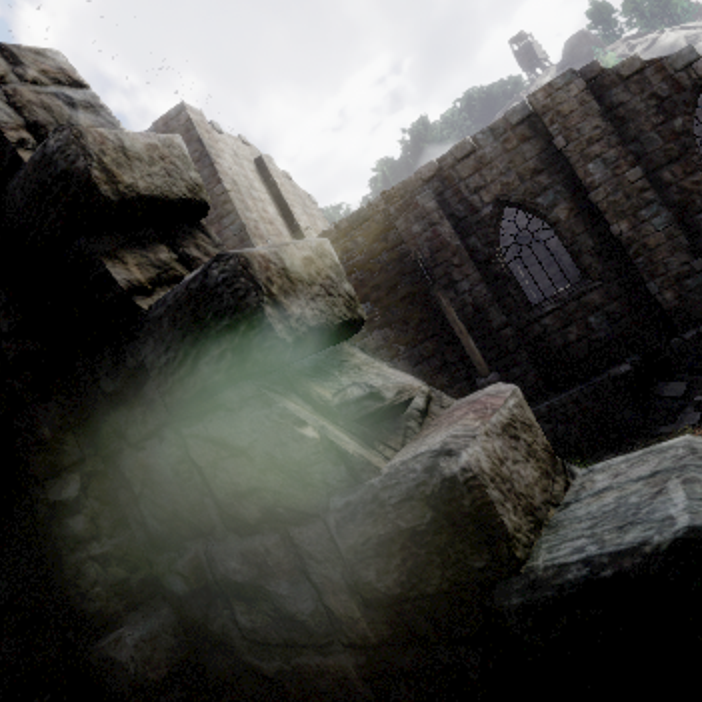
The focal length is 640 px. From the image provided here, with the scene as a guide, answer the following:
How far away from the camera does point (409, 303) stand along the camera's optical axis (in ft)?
60.0

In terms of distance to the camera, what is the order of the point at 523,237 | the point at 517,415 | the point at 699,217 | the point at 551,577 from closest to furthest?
the point at 551,577, the point at 517,415, the point at 699,217, the point at 523,237

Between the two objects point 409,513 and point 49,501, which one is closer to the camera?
point 409,513

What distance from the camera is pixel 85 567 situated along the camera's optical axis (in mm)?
2772

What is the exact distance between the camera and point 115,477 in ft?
9.55

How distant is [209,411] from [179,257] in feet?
2.84

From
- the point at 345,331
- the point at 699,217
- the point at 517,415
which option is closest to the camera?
the point at 517,415

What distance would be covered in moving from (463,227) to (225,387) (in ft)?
52.6

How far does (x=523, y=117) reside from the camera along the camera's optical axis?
1690cm

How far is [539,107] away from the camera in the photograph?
16.5 m

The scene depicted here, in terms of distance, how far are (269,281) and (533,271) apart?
3041cm

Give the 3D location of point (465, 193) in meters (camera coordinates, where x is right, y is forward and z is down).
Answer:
(3.12, 17.57, -4.38)

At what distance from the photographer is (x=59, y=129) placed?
8.68ft

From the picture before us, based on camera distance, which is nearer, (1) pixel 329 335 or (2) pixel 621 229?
(1) pixel 329 335

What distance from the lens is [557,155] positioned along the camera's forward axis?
16.8 m

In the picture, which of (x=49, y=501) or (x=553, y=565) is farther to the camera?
(x=49, y=501)

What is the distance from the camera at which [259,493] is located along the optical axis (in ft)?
8.25

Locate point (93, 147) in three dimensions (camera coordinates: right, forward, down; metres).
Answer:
(-1.15, 2.70, -0.91)

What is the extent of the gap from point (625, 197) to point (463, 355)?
18.9 ft

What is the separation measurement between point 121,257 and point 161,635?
1634 mm

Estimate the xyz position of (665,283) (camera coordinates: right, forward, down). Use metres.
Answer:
(7.66, 16.24, -1.72)

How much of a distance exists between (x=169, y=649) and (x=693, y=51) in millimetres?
18046

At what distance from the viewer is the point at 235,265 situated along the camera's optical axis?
2.35m
